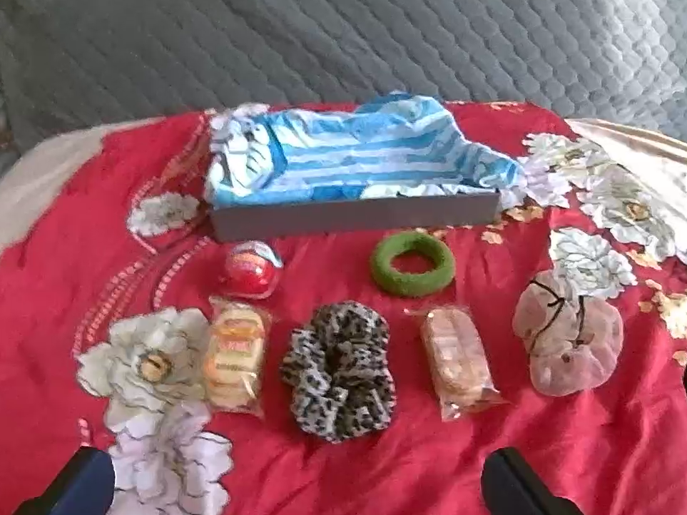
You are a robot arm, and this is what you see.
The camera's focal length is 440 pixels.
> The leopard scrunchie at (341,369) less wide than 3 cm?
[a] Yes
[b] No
b
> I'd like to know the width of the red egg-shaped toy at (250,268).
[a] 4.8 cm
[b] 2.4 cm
a
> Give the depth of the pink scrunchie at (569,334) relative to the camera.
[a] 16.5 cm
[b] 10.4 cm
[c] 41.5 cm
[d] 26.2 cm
d
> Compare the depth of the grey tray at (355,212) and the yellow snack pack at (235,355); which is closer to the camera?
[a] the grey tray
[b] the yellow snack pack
b
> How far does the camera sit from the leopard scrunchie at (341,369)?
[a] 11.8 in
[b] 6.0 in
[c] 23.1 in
a
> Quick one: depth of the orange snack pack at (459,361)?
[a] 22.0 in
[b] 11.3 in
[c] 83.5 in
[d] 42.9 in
b
